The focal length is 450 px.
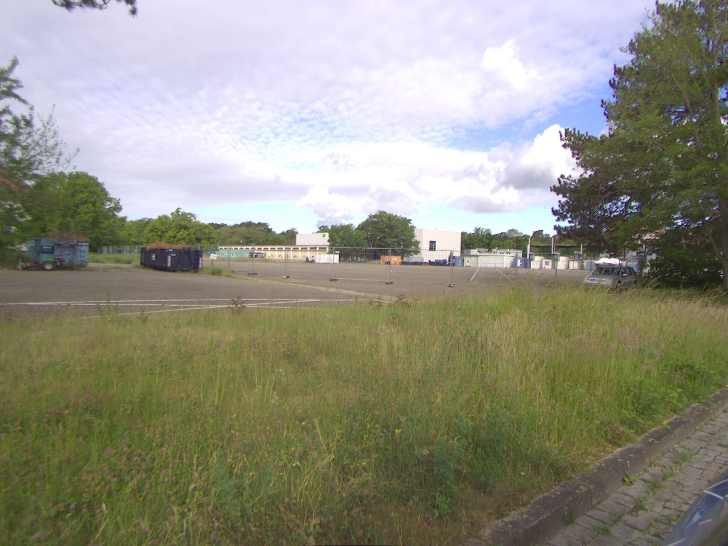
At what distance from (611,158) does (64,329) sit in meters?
26.6

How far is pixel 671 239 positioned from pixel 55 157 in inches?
1285

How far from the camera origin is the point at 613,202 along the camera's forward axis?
30340mm

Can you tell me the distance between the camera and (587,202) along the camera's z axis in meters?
28.6

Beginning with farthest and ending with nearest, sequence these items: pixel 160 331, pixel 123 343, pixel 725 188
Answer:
pixel 725 188 > pixel 160 331 > pixel 123 343

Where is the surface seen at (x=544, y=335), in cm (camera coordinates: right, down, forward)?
(212, 70, 536)

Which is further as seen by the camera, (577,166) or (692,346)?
(577,166)

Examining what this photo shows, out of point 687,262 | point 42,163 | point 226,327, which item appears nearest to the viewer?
point 226,327

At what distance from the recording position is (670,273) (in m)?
23.0

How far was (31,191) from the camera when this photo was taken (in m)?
21.8

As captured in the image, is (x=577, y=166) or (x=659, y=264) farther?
(x=577, y=166)

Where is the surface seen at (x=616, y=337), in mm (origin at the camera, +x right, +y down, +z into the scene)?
(3259, 809, 5925)

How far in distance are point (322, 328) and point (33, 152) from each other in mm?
26710

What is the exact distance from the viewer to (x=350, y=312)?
740cm

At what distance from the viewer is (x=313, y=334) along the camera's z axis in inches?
240

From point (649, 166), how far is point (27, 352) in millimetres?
26130

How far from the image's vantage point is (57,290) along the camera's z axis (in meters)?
12.1

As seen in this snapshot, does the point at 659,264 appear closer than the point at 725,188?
No

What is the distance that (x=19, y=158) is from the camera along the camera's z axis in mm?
21962

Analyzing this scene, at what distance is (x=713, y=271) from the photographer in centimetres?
2140

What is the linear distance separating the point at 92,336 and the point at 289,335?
233 cm

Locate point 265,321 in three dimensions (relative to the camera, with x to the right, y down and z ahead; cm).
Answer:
(-147, 71, 670)

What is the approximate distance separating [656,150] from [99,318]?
86.1 ft
